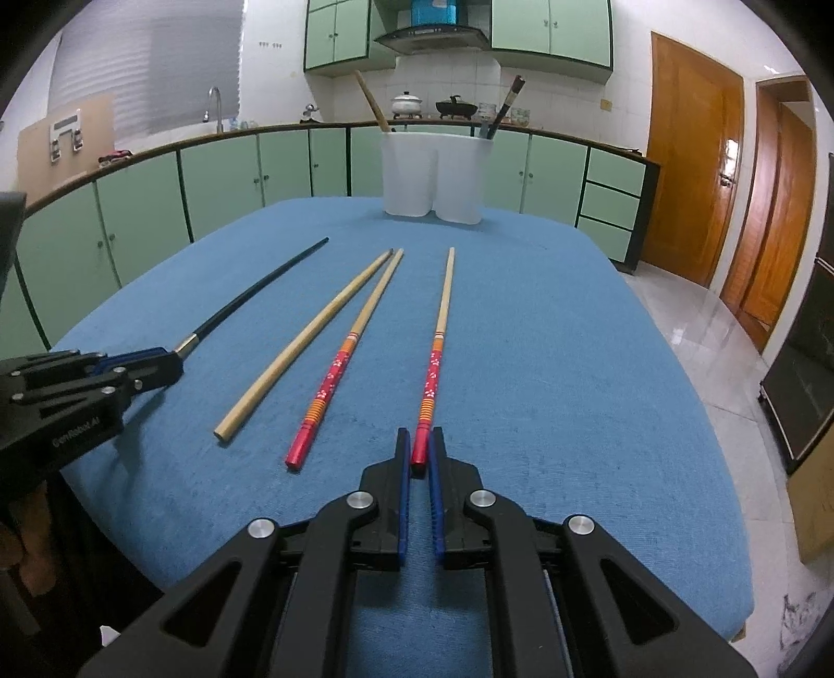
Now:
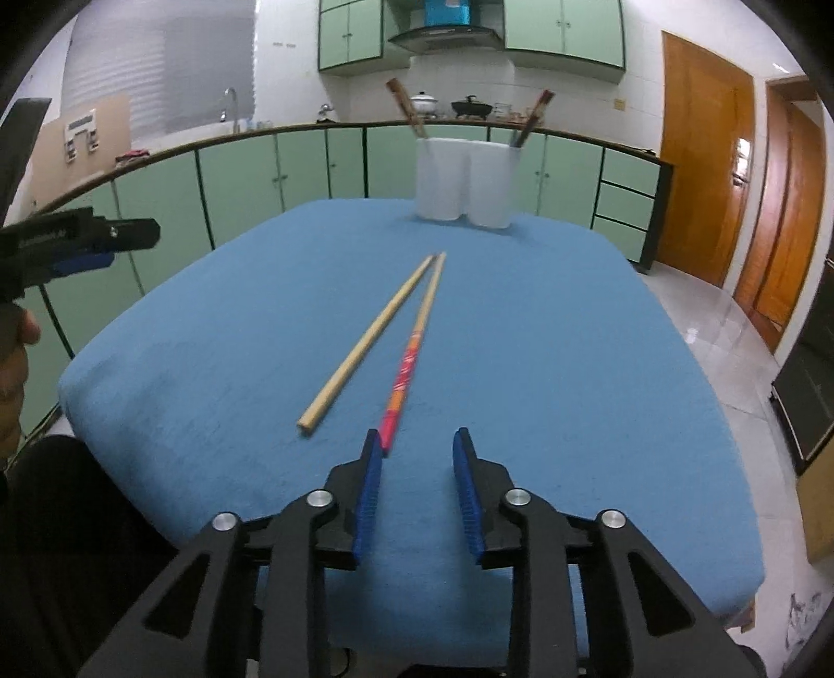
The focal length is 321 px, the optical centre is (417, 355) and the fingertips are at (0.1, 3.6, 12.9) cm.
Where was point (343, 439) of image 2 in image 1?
[256, 451]
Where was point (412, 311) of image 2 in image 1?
[354, 311]
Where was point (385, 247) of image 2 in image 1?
[342, 244]
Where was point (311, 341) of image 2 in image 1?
[244, 345]
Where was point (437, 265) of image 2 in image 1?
[391, 262]
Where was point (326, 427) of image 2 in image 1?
[242, 438]
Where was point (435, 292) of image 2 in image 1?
[383, 290]
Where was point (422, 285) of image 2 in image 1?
[372, 283]
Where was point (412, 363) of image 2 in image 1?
[340, 368]
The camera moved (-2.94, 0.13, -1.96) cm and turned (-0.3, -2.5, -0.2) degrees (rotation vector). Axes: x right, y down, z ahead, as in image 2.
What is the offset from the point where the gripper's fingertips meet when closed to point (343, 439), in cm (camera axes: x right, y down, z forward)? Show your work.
Match in image 1: (256, 451)
Lens distortion: too large to triangulate
Depth by eye ≈ 14.5 cm
Right of the camera ≈ -3.5 cm
Down from the camera ≈ 4.0 cm
Offset = (right, down, depth) - fingertips = (-3.5, 4.0, 14.5) - (0.1, 3.6, 12.9) = (-3.6, 0.4, 1.6) cm
Would the fingertips close on that exact spot? maybe
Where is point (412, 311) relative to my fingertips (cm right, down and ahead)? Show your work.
Match in image 1: (354, 311)
Lens distortion: small
Without the rotation = (354, 311) rotated by (0.3, 2.5, 0.2) degrees = (369, 309)
Disparity in x = 369 - 412 = -43 px
Pixels from centre = 369 - 417 = -48 px
Depth = (focal length × move right - pixels from centre × move ahead) / disparity = (321 × (-2.94) - (-48) × (-1.96)) / (-43) = (-943.74 - 94.08) / (-43) = -1037.82 / (-43) = 24.1 cm
Right of the camera = (x - centre x) × depth / focal length = (412 - 417) × 24.1 / 321 = -0.4 cm
Down from the camera = (y - centre y) × depth / focal length = (311 - 355) × 24.1 / 321 = -3.3 cm
Offset = (right, down, depth) - fingertips = (-0.4, -3.3, 24.1) - (0.1, 3.6, 12.9) = (-0.5, -6.9, 11.2) cm
Would the fingertips close on that exact spot? no
